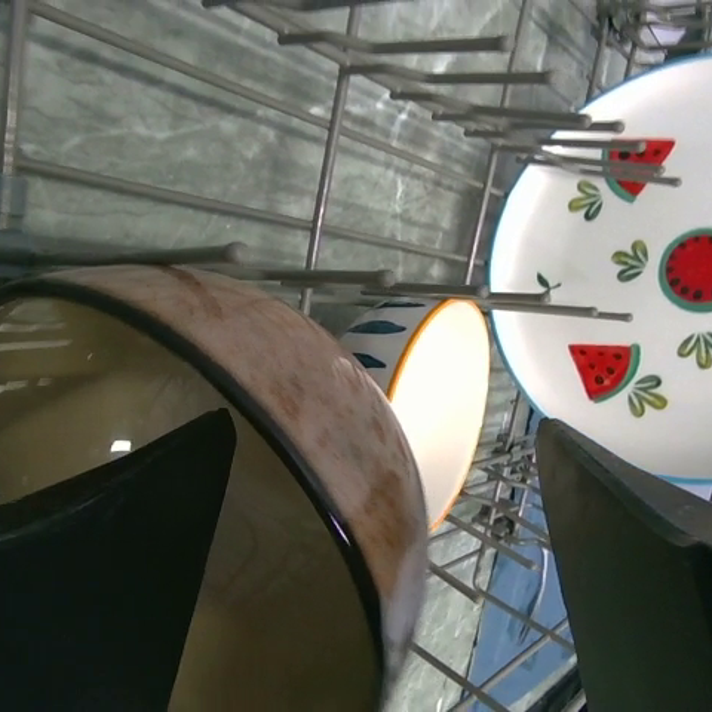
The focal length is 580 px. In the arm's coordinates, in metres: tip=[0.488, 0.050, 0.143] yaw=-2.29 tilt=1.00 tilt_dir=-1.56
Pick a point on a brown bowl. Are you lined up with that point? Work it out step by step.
Brown bowl: pixel (195, 340)
Spot straight below the gripper: (152, 343)
Error right in the picture ~ -0.052 m (as if seen from straight overhead; perspective puts the point's pixel right of the landing spot)
Error up in the picture ~ 0.034 m
Picture right, in the arm's axes = (cos(yaw), sin(yaw)) = (cos(-2.29), sin(-2.29)) = (-0.659, -0.752)
Picture up, in the arm's axes = (-sin(yaw), cos(yaw)) = (0.752, -0.659)
Move = error right * picture right + error up * picture up = -0.052 * (-0.659, -0.752) + 0.034 * (0.752, -0.659) = (0.060, 0.017) m
New position = tip + move = (0.488, 0.050) + (0.060, 0.017) = (0.548, 0.067) m
Length of the move = sqrt(0.060**2 + 0.017**2) = 0.062 m
Lined up (within 0.02 m)? 0.062 >= 0.02, so no
